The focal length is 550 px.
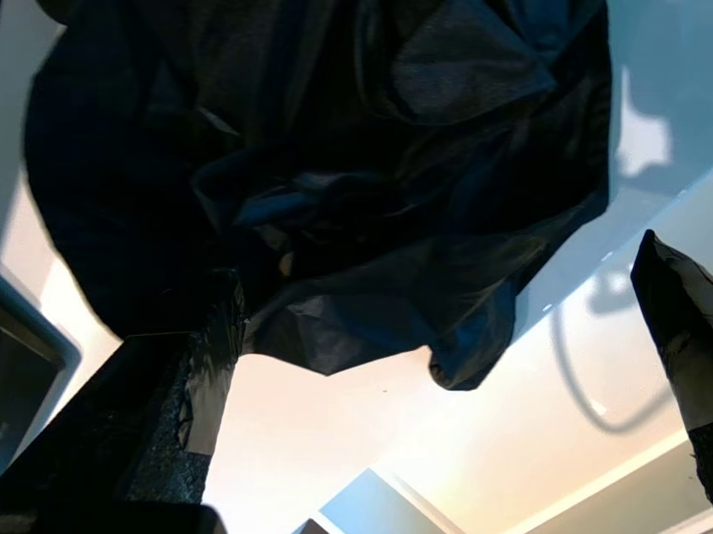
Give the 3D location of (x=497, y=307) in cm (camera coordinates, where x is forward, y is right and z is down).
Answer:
(18.5, 4.8, 1.4)

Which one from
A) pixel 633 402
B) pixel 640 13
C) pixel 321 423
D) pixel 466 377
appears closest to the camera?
pixel 640 13

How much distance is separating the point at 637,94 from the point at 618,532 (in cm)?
29.9

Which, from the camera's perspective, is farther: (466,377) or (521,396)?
(521,396)

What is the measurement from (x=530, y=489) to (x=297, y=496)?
0.191 meters

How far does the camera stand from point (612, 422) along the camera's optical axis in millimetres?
351

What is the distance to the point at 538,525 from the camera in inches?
16.16

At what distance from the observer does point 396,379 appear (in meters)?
0.252

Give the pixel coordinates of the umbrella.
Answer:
(328, 166)

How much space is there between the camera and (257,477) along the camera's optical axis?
32.4 cm

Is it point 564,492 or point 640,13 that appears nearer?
point 640,13

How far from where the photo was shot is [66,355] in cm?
35.6

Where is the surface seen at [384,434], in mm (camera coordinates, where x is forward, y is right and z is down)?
(267, 14, 83)

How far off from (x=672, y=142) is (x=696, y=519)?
0.247 meters

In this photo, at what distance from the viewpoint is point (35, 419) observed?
0.377 meters

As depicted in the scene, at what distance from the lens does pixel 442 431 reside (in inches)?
16.30

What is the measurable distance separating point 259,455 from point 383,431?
3.45 inches

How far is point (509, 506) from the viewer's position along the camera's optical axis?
41.7 centimetres
